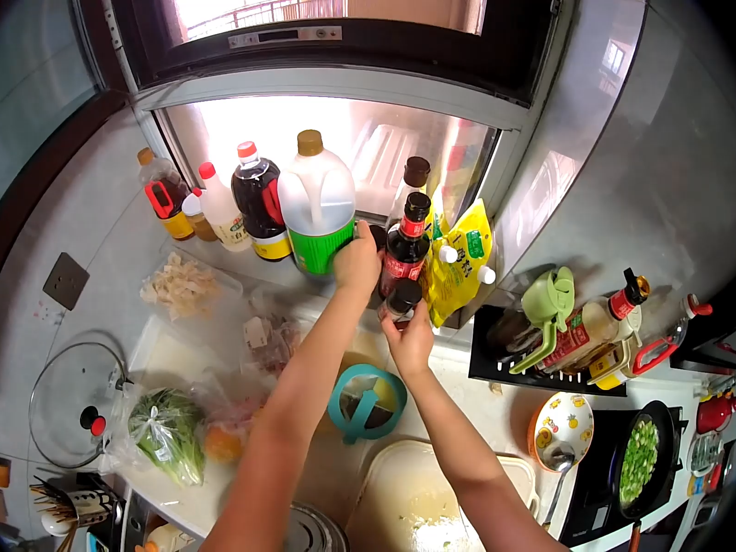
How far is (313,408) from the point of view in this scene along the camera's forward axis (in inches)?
12.31

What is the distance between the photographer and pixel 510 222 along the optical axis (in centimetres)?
37.9

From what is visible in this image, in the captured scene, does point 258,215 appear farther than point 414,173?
Yes

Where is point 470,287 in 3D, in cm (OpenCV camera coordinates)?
(15.4, 1.7, 40.7)

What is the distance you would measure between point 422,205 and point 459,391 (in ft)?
1.546

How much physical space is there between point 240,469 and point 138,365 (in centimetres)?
55.7

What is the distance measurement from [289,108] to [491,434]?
2.341 m

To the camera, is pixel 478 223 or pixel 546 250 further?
pixel 478 223

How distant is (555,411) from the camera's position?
54.6cm

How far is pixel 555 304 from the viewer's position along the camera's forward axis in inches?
10.97

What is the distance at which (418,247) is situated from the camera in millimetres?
412

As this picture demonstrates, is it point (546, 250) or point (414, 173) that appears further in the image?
point (414, 173)

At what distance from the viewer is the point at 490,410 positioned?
573 mm

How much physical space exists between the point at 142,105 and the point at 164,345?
627 mm

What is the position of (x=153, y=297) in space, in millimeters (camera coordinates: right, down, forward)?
(-449, 46, 470)

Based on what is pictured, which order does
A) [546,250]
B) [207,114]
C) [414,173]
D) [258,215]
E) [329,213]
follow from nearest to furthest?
[546,250]
[414,173]
[329,213]
[258,215]
[207,114]

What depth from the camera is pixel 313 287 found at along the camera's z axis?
573mm

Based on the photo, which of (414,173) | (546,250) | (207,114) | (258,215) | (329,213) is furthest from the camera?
(207,114)

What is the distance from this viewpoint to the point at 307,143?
1.115 ft

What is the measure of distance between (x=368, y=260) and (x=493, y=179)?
239 millimetres

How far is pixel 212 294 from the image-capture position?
50.3 cm

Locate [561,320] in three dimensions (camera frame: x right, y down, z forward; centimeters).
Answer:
(22.4, 5.0, 26.7)

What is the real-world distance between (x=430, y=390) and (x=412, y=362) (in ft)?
0.182
